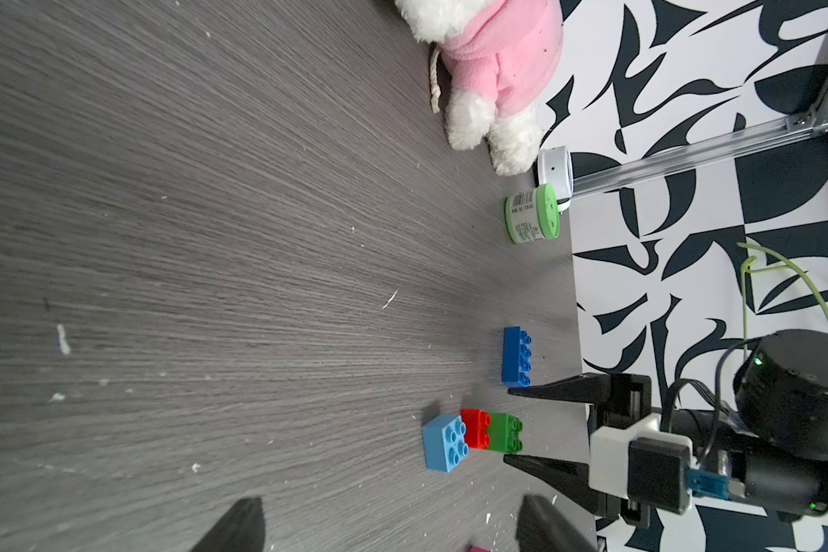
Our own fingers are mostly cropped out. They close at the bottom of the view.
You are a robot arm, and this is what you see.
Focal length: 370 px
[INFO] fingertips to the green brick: 9.7 in
